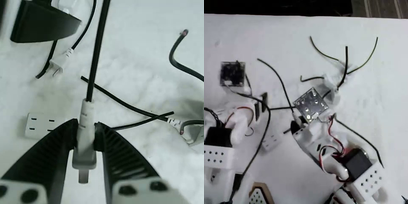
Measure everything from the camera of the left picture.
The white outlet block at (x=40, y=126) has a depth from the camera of 24.6 centimetres.
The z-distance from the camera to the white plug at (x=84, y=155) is 12.2 centimetres.
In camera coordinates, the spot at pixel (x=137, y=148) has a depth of 24.4 centimetres.
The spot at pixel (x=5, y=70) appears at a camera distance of 27.3 centimetres.
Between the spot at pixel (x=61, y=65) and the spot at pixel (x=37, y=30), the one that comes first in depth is the spot at pixel (x=37, y=30).
